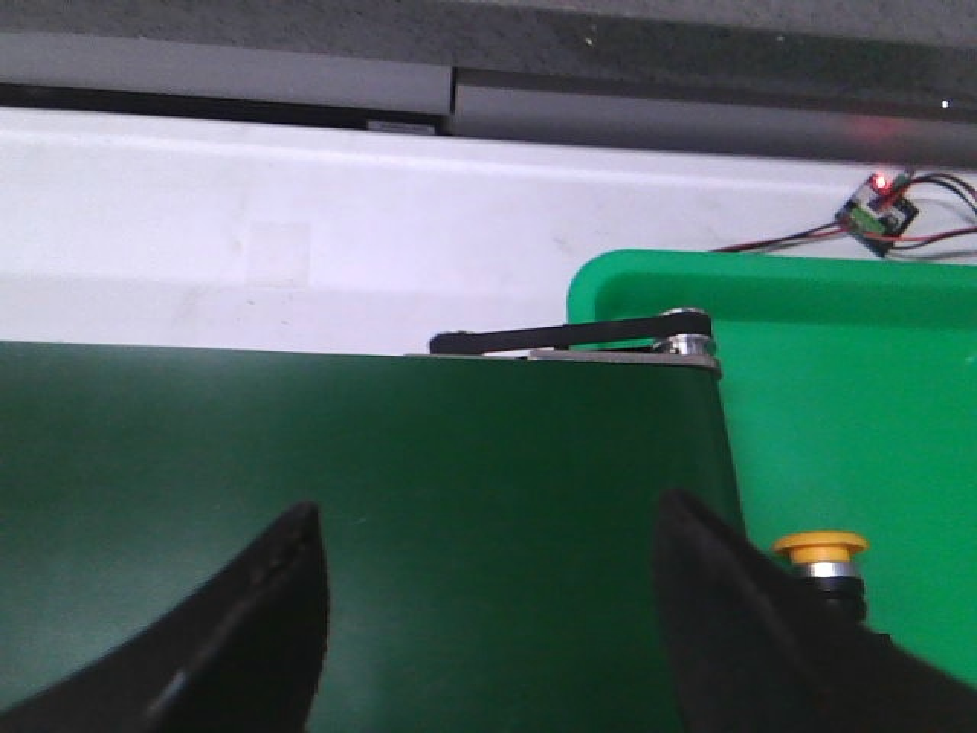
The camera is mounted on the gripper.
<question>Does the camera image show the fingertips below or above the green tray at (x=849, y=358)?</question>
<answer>below</answer>
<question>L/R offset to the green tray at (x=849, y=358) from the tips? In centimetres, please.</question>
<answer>right: 18.5</answer>
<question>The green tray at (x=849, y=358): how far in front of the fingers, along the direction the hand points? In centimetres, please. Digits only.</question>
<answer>27.0</answer>
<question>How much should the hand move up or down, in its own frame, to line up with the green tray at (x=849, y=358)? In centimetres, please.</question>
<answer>down: 7.1</answer>
